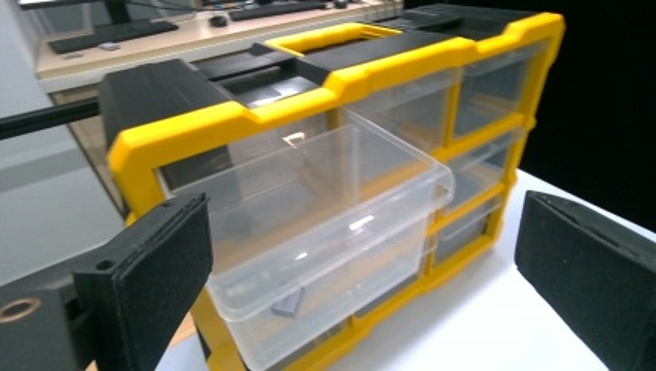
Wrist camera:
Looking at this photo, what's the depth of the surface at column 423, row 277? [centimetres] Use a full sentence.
The surface at column 423, row 277 sits 42.7 cm from the camera.
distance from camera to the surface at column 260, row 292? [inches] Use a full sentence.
The distance between the lens and the surface at column 260, row 292 is 4.7 in.
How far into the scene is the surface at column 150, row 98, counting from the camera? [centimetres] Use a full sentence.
Along the camera's viewing axis, the surface at column 150, row 98 is 20.1 cm out.
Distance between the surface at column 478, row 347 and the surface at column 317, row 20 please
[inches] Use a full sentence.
The straight-line distance between the surface at column 478, row 347 and the surface at column 317, row 20 is 49.1 in.
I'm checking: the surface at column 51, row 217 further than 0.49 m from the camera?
yes
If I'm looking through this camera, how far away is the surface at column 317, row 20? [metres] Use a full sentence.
The camera sees the surface at column 317, row 20 at a depth of 1.292 m.
